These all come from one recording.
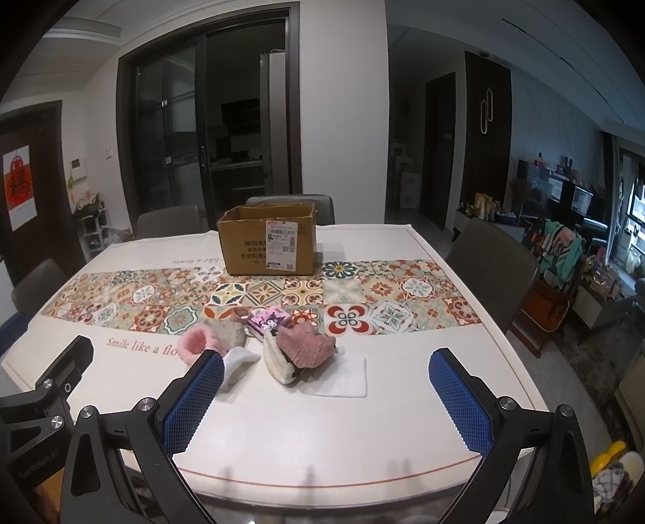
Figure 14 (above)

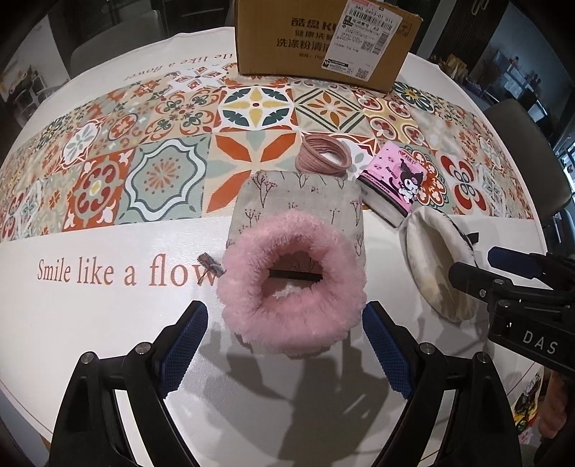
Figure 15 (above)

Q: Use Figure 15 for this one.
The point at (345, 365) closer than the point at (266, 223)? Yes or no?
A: No.
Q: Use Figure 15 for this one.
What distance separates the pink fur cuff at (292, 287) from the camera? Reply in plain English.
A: The pink fur cuff at (292, 287) sits 15.4 cm from the camera.
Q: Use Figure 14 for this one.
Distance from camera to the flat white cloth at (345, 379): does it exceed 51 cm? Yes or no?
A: No.
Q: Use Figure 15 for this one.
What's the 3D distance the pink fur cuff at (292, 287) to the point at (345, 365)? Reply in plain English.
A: From the pink fur cuff at (292, 287) to the point at (345, 365) it is 7.0 cm.
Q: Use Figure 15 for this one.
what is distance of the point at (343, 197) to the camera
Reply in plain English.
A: The camera sees the point at (343, 197) at a depth of 15.1 cm.
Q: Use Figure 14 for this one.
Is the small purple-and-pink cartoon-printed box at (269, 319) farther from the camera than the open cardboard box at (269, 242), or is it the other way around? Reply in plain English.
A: Of the pair the small purple-and-pink cartoon-printed box at (269, 319) and the open cardboard box at (269, 242), the one farther out is the open cardboard box.
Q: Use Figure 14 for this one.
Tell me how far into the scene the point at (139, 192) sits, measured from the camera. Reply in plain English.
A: Measured from the camera, the point at (139, 192) is 161.9 cm away.
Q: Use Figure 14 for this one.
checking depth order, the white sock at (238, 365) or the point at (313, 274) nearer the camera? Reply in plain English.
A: Looking at the white sock at (238, 365) and the point at (313, 274), what sits nearer the lens is the white sock at (238, 365).
